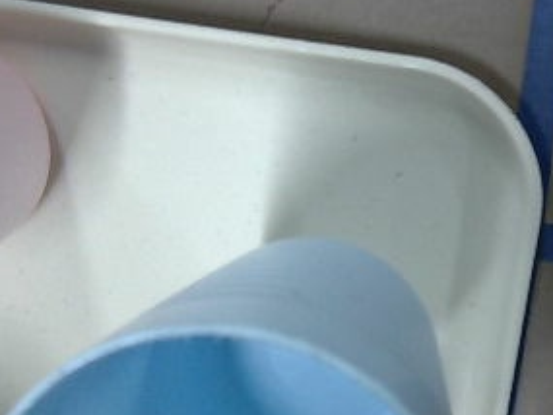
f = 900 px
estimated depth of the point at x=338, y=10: 223 millimetres
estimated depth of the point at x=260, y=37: 222 millimetres
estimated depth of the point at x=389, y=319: 170 millimetres
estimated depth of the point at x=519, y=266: 218 millimetres
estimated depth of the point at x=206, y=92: 235 millimetres
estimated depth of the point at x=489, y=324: 227 millimetres
